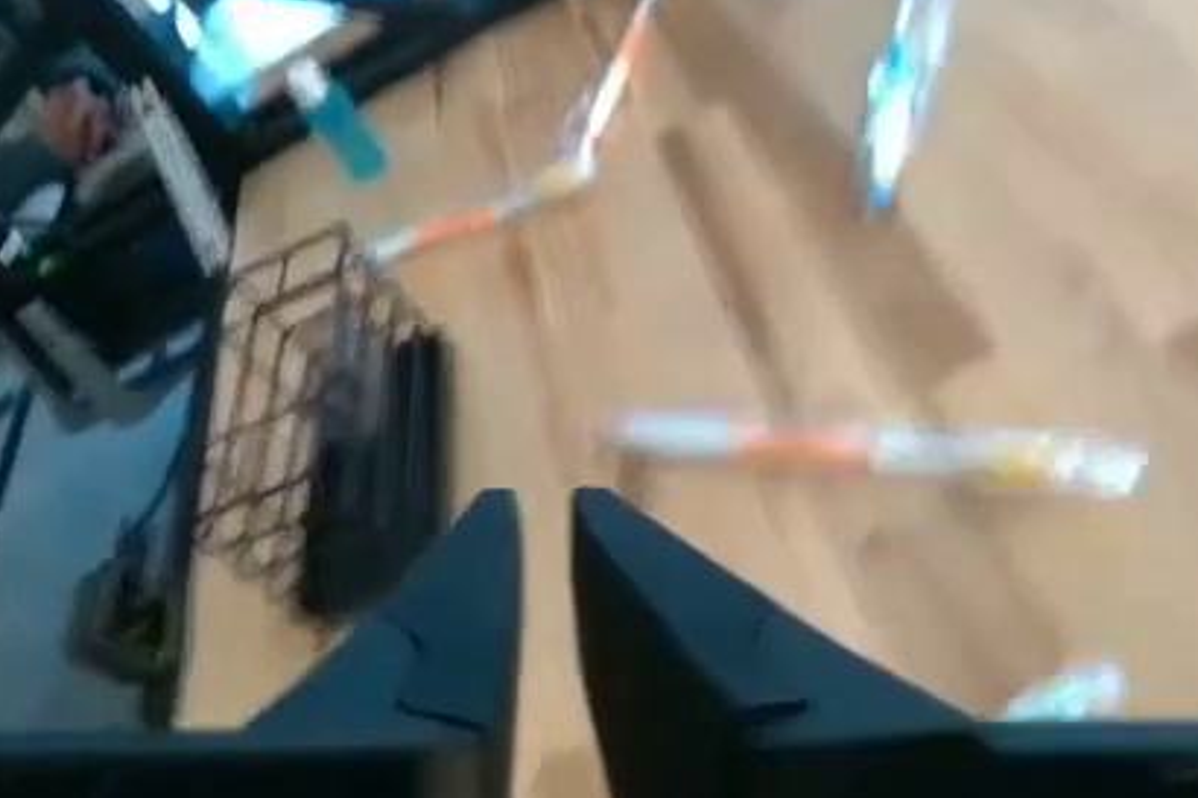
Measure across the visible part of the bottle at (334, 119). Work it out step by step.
Physical size: about 9.8 cm
Opposite edges: (296, 62), (374, 179)
Apparent size = sqrt((374 - 296)^2 + (179 - 62)^2) = 141 px
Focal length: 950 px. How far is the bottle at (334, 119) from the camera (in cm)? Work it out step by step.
Distance = focal length * physical size / apparent size = 950 * 9.8 / 141 = 66.0 cm
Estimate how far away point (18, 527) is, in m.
2.295
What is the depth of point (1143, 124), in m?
0.385
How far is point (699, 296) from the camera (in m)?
0.454
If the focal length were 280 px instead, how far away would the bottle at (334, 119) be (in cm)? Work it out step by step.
Distance = focal length * physical size / apparent size = 280 * 9.8 / 141 = 19.5 cm
